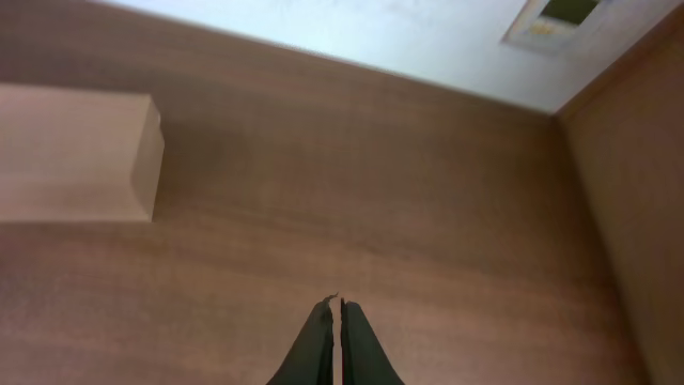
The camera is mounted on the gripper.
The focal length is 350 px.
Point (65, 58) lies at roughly 57.6 cm from the camera.
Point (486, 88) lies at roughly 76.5 cm from the camera.
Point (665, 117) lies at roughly 57.9 cm from the camera.
